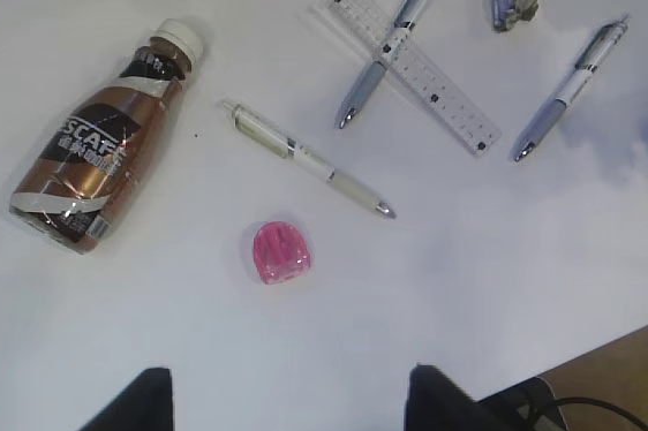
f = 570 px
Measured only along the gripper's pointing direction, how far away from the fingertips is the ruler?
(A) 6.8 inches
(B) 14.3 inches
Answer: (B)
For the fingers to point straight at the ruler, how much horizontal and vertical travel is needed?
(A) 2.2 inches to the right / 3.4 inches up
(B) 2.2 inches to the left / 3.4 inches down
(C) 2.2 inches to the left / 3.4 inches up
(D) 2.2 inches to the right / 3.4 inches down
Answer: (A)
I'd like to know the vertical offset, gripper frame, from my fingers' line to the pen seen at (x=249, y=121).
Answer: 0.7 inches up
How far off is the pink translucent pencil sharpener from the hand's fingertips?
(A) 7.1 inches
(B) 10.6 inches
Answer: (B)
